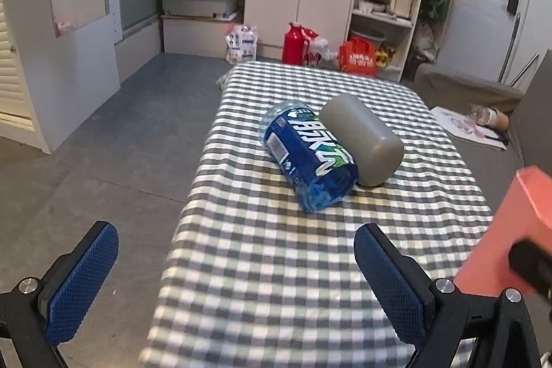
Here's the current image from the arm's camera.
1. For grasp planning: is the width of the blue labelled bottle more than 10 cm?
A. Yes B. No
B.
2. Going from the blue labelled bottle at [319, 169] to the grey cylinder at [376, 148], what are the camera-frame left/right, up/down and forward/back distances?
A. left: 7.5 cm, up: 1.7 cm, forward: 3.3 cm B. right: 7.5 cm, up: 1.7 cm, forward: 3.3 cm
B.
